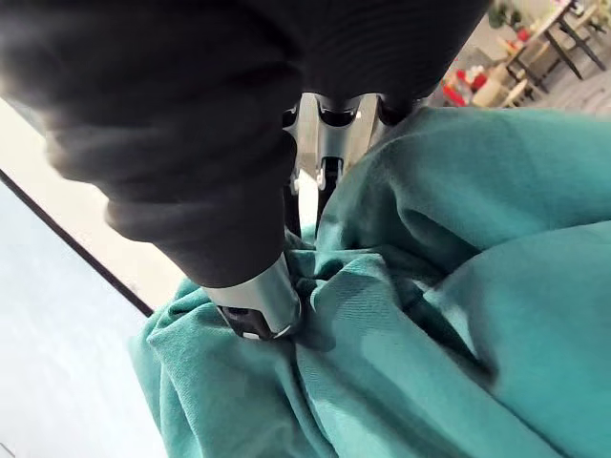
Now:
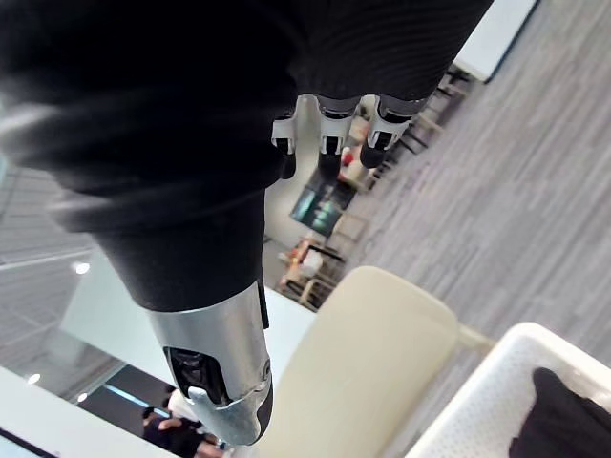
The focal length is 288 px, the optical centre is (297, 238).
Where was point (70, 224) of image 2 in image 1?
on the gripper
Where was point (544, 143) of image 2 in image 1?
out of view
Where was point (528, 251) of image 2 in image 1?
out of view
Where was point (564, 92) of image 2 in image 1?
out of view
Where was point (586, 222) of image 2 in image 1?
out of view
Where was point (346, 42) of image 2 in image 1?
on the gripper
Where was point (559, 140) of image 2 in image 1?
out of view
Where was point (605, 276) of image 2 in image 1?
out of view
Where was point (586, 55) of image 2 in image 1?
out of view
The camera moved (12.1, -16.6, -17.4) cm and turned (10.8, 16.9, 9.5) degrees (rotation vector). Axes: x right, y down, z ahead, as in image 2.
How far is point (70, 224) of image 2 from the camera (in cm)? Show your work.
Same point in image 1: it moves with the camera, so can't triangulate
Estimated depth: about 4.8 cm
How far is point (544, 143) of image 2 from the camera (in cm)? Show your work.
Same point in image 1: out of view, so can't triangulate
Estimated depth: about 129.1 cm
